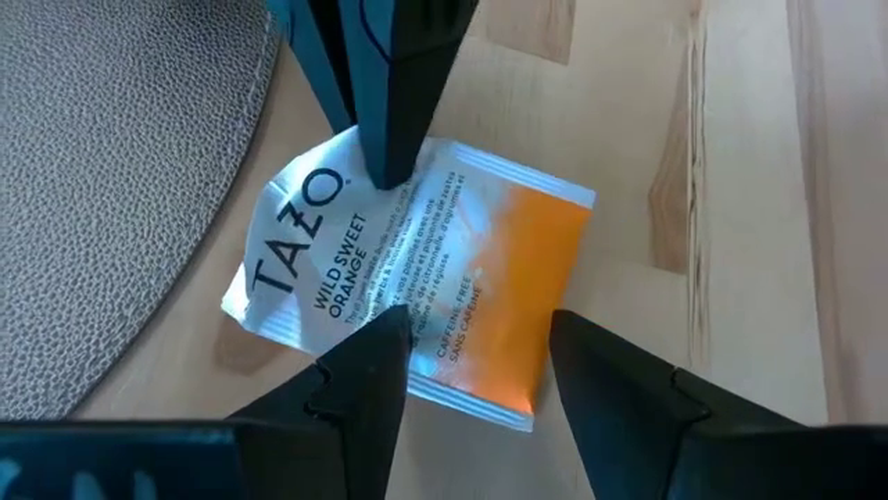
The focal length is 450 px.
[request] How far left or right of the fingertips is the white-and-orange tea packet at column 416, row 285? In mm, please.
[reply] 17 left
